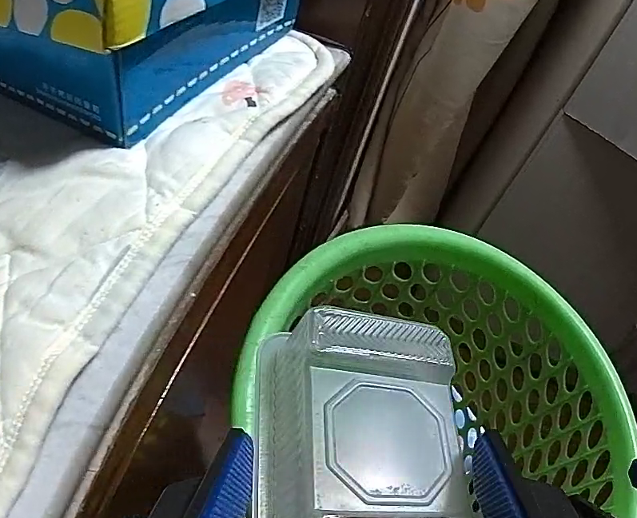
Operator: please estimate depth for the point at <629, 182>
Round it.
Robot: 53 centimeters
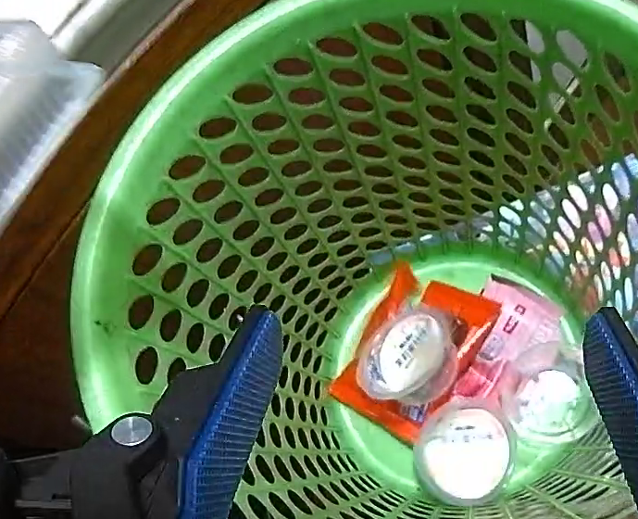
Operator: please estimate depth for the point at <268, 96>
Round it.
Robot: 27 centimeters
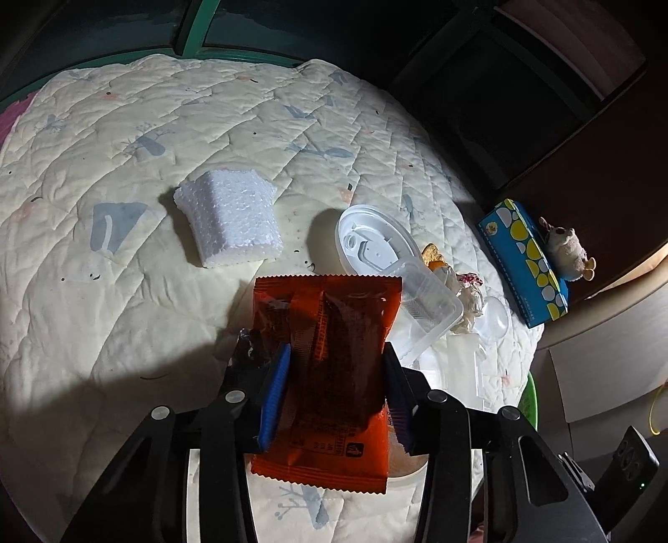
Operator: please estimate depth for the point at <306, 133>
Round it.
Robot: 28 centimeters
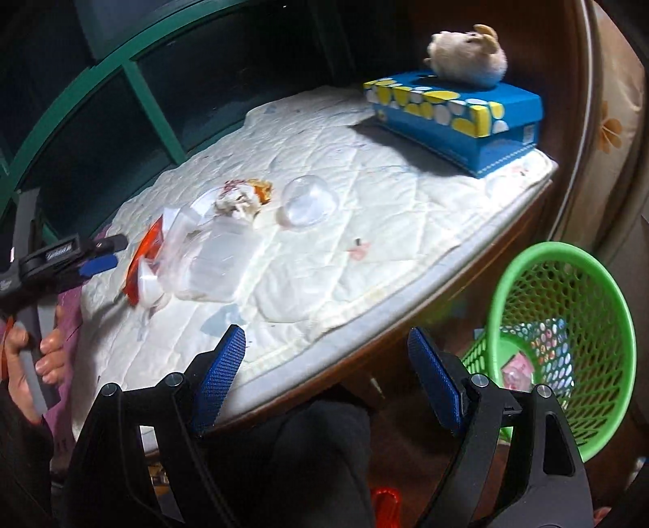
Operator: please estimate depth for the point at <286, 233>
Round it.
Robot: 27 centimeters
